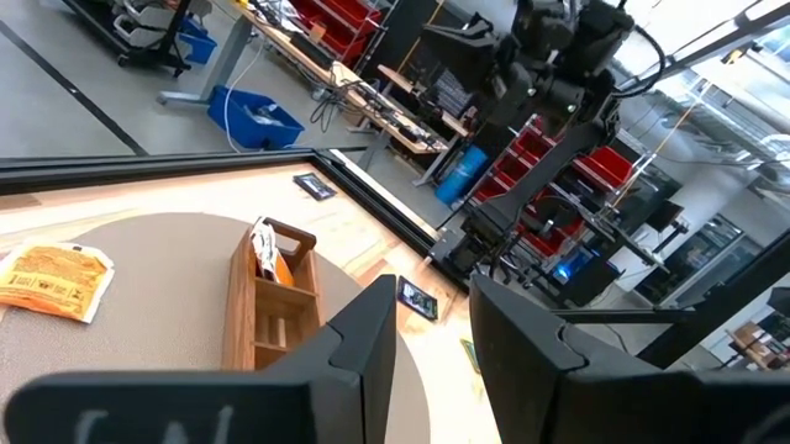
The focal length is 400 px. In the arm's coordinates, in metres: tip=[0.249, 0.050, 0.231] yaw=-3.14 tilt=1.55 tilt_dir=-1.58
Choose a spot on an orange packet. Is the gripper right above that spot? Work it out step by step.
Orange packet: at (56, 275)
Spot straight below the gripper: below the picture
Gap right in the picture ≈ -0.166 m
Gap up in the picture ≈ 0.165 m
Picture right, in the arm's axes = (cos(yaw), sin(yaw)) = (cos(-3.14), sin(-3.14)) = (-1.000, -0.002)
Picture up, in the arm's axes = (-sin(yaw), cos(yaw)) = (0.002, -1.000)
Move = gap right · picture right + gap up · picture up = -0.166 · (-1.000, -0.002) + 0.165 · (0.002, -1.000) = (0.166, -0.165) m
New position = tip + move = (0.249, 0.050) + (0.166, -0.165) = (0.415, -0.115) m
Distance to move = √(0.166² + (-0.165)²) = 0.234 m
Lined up (within 0.02 m)? 0.234 ≥ 0.02, so no
